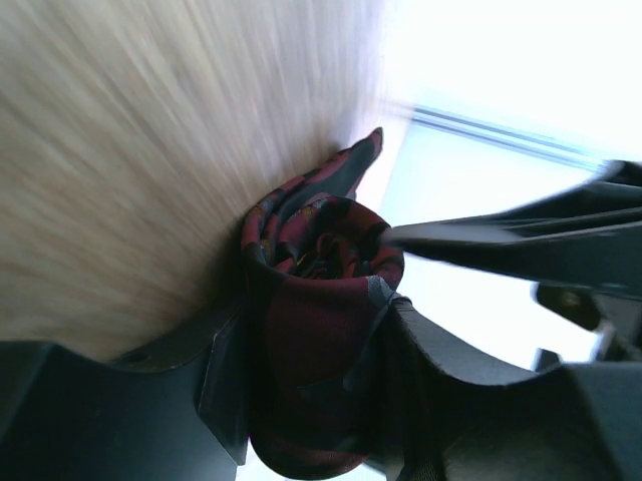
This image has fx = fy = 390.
Prompt: How far back from the lens is the surface at (474,416)? I need it in centimeters. Round it. Reply in plain English.
Response: Relative to the camera, the surface at (474,416) sits at a depth of 5 cm.

Prompt: Which is at a greater distance from the camera, the surface at (396,76) or the surface at (278,382)? Reply in plain English.
Response: Looking at the surface at (396,76) and the surface at (278,382), the one further back is the surface at (396,76).

Prompt: Need depth of the surface at (248,149) from the camera. I need it in centimeters. Round it. Reply in plain English.
Response: The distance from the camera to the surface at (248,149) is 11 cm.

Prompt: Judging by depth only, is the surface at (375,450) nearer to the viewer than the surface at (216,159)? Reply YES or NO.
Response: NO

Prompt: If I'm looking through this camera, how far away is the surface at (174,73)? I need it in centimeters. Round it. Reply in plain English.
Response: The surface at (174,73) lies at roughly 7 cm from the camera.

